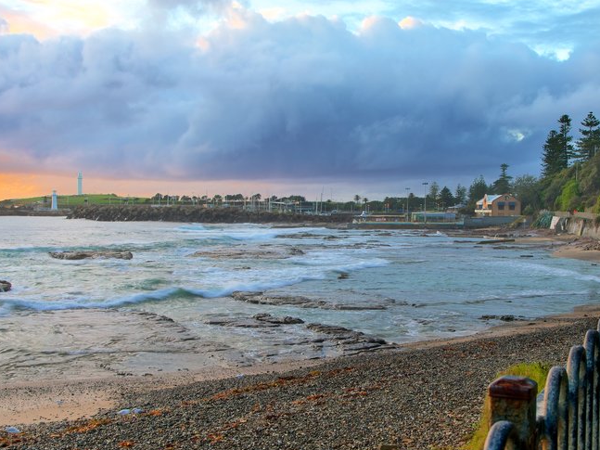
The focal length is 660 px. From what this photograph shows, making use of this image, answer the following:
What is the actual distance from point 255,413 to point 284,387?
1.88 metres

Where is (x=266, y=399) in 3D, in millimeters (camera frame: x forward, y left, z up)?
(9795, 488, -2590)

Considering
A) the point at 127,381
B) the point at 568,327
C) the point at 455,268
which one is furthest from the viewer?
the point at 455,268

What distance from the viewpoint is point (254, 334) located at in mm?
17643

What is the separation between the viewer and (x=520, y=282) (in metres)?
30.0

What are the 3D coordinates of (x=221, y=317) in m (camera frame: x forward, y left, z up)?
(20.86, 2.45, -2.91)

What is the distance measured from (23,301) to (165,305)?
5318 mm

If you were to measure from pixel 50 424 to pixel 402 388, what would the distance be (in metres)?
5.22

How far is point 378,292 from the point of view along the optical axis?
26687mm

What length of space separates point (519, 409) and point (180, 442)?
6.70 meters

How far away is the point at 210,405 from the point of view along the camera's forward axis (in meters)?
9.74

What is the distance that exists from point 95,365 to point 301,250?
4407cm

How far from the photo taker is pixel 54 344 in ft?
56.9

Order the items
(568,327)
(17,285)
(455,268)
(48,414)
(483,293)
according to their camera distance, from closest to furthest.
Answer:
(48,414), (568,327), (483,293), (17,285), (455,268)

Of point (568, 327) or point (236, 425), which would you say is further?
point (568, 327)

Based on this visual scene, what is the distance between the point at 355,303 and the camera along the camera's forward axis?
23.2 meters

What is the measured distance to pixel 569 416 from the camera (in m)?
1.96

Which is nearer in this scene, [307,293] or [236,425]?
[236,425]

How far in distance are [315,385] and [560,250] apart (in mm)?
49903

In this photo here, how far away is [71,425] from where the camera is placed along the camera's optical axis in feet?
31.5

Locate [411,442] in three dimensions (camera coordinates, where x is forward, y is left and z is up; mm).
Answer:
(6628, -1139, -2221)

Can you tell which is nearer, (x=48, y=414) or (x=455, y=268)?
(x=48, y=414)

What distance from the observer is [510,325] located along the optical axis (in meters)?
17.8
